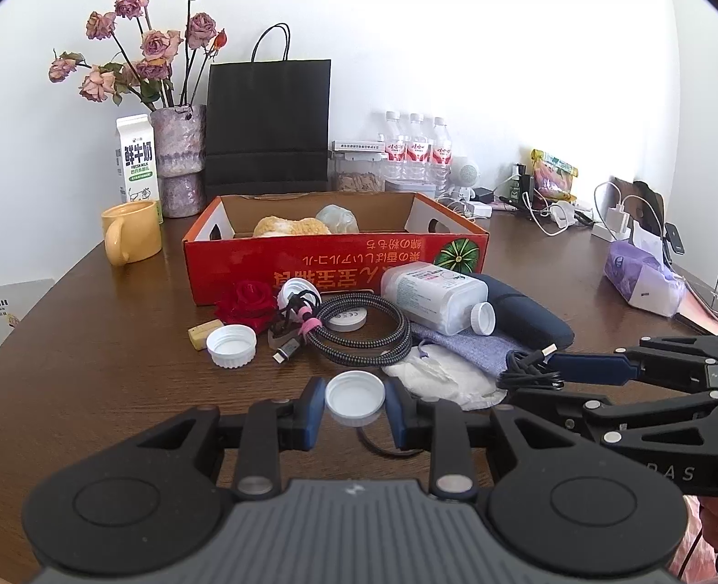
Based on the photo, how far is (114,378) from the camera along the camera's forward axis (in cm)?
21.8

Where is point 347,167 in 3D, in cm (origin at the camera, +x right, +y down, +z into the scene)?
(-2.3, -25.8, 67.5)

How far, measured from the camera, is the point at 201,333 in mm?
265

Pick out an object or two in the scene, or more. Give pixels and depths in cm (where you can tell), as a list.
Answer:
- white pill bottle (432, 294): 27.9 cm
- braided cable (363, 337)
- brown table (107, 344): 25.6 cm
- white bottle cap (354, 396): 14.1 cm
- open red cardboard box (335, 266): 33.6 cm
- yellow mug (131, 232): 40.3 cm

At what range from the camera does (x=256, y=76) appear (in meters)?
0.560

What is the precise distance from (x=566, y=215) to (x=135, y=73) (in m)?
1.049

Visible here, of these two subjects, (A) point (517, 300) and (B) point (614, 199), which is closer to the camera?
(A) point (517, 300)

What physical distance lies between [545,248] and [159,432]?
66.4cm

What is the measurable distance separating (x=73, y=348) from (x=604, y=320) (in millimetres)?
597

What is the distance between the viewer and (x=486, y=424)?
0.091m

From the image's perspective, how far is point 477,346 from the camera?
261 mm

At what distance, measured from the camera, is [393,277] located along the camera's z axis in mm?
313

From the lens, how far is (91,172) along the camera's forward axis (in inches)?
24.28

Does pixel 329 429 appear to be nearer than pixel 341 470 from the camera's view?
No

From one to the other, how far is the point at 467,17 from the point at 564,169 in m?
0.544

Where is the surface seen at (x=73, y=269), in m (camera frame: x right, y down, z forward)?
(-0.452, -0.039, 0.399)

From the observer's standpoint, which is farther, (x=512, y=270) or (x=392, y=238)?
(x=512, y=270)

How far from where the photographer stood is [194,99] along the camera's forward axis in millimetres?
618
